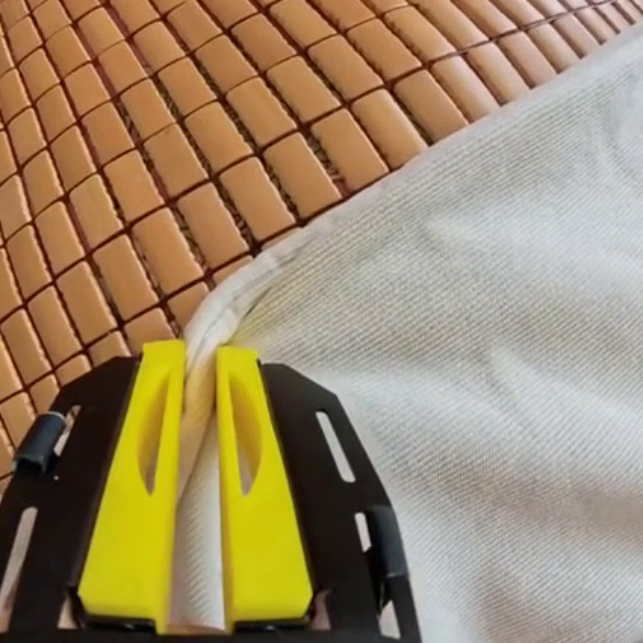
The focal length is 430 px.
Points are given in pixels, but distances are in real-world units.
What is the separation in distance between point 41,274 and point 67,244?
25mm

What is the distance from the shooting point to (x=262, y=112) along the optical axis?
8.74 inches

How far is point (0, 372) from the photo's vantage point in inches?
8.14

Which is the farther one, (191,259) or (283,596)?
(191,259)

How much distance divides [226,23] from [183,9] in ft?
0.114

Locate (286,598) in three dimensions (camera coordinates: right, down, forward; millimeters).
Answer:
(-3, 44, 61)

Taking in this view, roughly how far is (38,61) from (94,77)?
0.197 ft

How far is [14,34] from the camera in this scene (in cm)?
23.0

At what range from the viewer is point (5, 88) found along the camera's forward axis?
0.225 meters

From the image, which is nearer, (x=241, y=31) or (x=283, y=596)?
(x=283, y=596)

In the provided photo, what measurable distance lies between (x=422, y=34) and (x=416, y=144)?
7.9cm

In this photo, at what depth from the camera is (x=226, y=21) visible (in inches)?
8.98

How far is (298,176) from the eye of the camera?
0.718ft

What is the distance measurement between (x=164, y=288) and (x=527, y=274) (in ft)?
0.573

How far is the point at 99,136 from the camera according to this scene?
221mm

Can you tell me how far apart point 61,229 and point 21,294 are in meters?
0.048

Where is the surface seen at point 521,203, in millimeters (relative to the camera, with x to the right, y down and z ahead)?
(97, -55, 193)

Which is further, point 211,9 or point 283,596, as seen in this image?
point 211,9

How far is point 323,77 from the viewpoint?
224mm

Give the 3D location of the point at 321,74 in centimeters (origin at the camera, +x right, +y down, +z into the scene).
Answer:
(0.6, -14.0, 22.4)

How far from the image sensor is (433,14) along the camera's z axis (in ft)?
0.751
